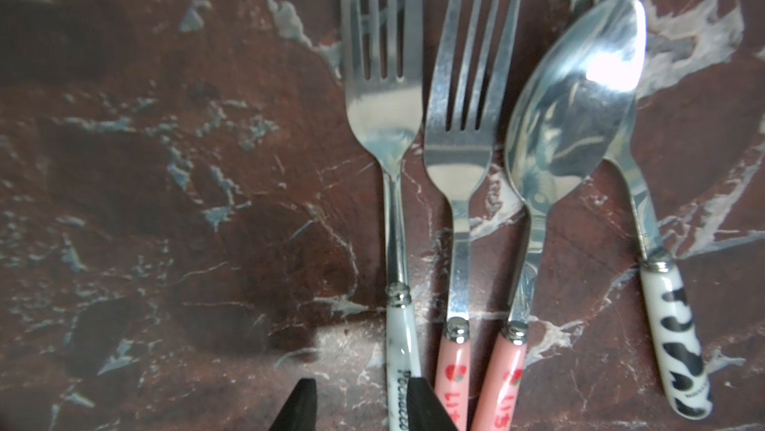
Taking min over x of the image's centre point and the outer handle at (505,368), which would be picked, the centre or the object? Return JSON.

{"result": "the centre"}

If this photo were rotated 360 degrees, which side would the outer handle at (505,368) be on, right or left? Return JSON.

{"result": "right"}

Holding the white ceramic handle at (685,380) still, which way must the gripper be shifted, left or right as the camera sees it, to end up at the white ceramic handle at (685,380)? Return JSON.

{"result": "right"}

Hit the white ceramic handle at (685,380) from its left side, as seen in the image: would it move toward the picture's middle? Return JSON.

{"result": "no"}

